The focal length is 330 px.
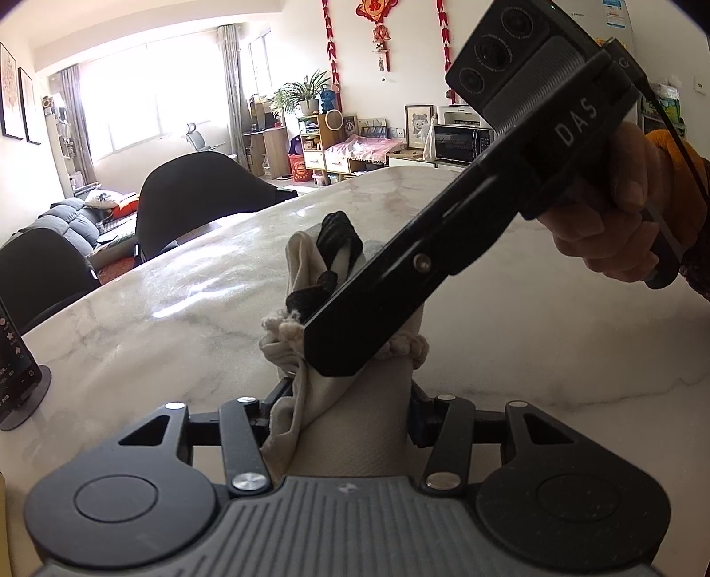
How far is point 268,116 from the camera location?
4.22m

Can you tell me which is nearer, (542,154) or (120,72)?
(542,154)

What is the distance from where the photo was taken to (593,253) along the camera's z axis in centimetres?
12.3

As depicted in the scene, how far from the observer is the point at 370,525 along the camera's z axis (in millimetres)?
48

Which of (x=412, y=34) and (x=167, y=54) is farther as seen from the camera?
(x=167, y=54)

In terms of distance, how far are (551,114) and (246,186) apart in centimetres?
110.6

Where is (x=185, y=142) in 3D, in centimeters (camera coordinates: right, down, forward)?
(-237.4, -241.1, 399.4)

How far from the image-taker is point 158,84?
3.35 meters

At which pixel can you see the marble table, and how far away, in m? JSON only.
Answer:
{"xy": [178, 311], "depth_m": 0.277}

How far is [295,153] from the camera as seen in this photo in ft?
12.17

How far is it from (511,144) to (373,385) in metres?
0.09

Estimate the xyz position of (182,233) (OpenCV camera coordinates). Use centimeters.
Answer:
(-54.2, -24.1, 97.5)

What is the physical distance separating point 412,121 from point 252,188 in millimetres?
2060

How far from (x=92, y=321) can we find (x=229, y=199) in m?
0.83

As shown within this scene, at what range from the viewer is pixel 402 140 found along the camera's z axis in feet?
8.74

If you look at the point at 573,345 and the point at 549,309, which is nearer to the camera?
the point at 573,345

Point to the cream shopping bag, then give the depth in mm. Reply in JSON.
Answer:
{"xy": [355, 422], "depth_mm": 106}

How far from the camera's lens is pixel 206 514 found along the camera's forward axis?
0.05 m

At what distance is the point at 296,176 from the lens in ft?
12.46
